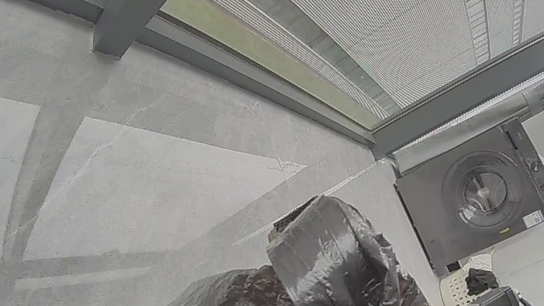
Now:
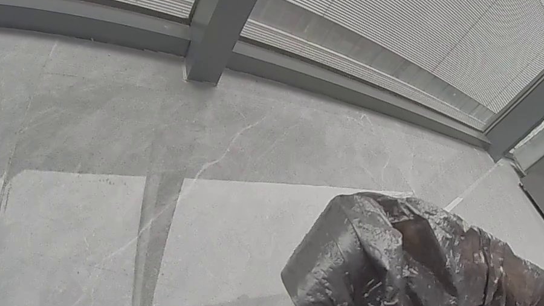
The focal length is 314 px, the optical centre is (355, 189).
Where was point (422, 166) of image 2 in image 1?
[302, 160]
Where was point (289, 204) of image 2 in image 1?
[171, 190]
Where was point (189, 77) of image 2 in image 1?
[95, 48]
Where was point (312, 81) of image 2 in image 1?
[214, 65]
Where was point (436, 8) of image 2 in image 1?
[349, 20]
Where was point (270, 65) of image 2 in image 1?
[177, 43]
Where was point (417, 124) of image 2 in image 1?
[308, 116]
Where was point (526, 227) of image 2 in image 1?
[389, 225]
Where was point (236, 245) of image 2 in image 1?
[120, 227]
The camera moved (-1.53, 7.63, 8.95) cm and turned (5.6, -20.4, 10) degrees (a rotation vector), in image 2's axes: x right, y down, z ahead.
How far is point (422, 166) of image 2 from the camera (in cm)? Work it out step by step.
Same point in image 1: (302, 160)
Lens distortion: small
With the camera's turn undone = (302, 160) rotated by (-5.6, 20.4, -10) degrees = (413, 191)
Parallax in y = 191 - 166 = 25 px
Pixels from centre = 191 - 189 = 2 px
Depth = (focal length * move down - pixels from centre * move ahead) / parallax = (314 * 7.63 - 2 * 8.95) / 25 = (2395.82 - 17.9) / 25 = 2377.92 / 25 = 95.1 cm
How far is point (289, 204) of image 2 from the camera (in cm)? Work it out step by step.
Same point in image 1: (171, 190)
Lens distortion: too large to triangulate
Depth by eye ≈ 52.9 cm
